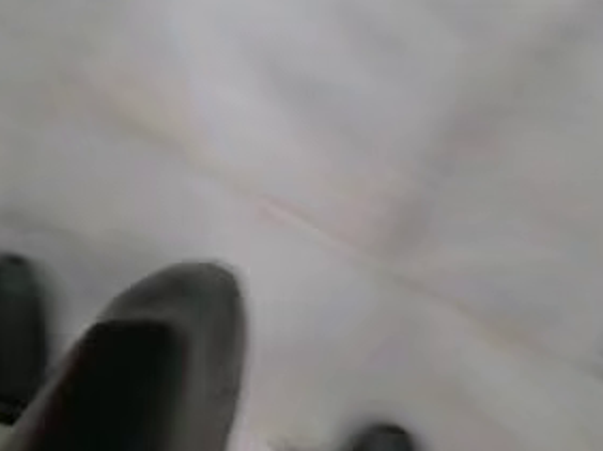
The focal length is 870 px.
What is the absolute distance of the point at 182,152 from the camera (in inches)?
26.20

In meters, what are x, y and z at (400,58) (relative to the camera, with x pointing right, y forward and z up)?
(0.072, 0.633, 0.122)

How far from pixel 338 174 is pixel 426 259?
9.0 centimetres

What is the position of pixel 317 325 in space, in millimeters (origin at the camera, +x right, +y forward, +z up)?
(11, 640, -75)

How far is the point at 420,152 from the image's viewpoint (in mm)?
632

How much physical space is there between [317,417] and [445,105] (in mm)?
248

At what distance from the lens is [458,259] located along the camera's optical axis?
2.058ft

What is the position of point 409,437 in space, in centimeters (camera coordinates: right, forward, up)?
(7.3, 57.8, -14.3)

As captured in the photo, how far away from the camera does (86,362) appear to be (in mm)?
72

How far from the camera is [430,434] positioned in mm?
627

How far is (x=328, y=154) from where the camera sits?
0.641 meters

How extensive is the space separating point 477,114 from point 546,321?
158 millimetres

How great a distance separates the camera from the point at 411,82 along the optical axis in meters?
0.631

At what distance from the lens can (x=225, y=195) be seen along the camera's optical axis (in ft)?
2.144

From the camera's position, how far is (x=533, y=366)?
618mm
